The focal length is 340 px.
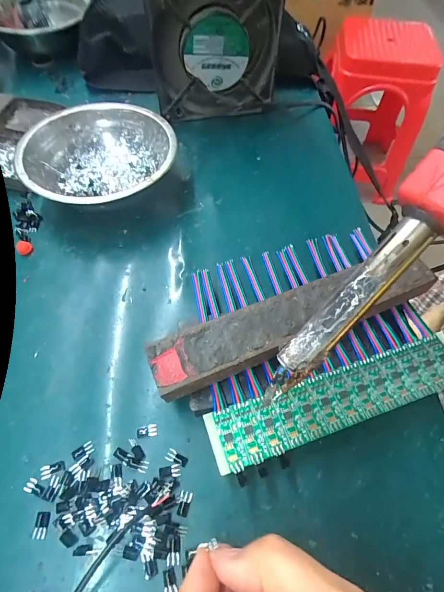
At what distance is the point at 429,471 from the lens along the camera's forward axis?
0.644 feet

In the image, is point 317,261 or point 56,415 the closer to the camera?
point 56,415

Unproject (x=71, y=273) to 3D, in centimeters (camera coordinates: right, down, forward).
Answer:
(-11.8, -1.8, 26.3)

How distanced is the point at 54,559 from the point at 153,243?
20.7 cm

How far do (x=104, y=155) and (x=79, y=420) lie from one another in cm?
23.8

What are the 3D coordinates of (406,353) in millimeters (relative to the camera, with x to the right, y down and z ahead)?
(117, 37, 213)

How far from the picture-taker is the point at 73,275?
26.2 centimetres

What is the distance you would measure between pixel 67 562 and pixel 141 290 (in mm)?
162

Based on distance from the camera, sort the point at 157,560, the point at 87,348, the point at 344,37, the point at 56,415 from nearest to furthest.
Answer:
the point at 157,560, the point at 56,415, the point at 87,348, the point at 344,37

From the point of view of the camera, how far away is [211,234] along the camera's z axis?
281 mm

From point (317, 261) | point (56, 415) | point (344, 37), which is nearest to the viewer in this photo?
point (56, 415)

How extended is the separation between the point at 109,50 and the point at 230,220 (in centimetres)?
25.4

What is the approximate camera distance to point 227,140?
345 millimetres

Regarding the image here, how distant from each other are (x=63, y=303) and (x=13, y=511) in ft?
0.424

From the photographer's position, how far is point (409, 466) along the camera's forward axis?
197 mm

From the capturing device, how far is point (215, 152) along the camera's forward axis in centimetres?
33.3

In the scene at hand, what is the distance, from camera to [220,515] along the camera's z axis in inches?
7.12

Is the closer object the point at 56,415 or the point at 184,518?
the point at 184,518

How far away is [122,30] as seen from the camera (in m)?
0.351

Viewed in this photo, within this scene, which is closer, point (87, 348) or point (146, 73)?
point (87, 348)

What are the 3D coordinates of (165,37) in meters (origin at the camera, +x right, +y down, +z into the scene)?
(-0.051, -0.234, 0.303)

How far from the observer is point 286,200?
29.9 centimetres

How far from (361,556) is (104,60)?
49.3 cm
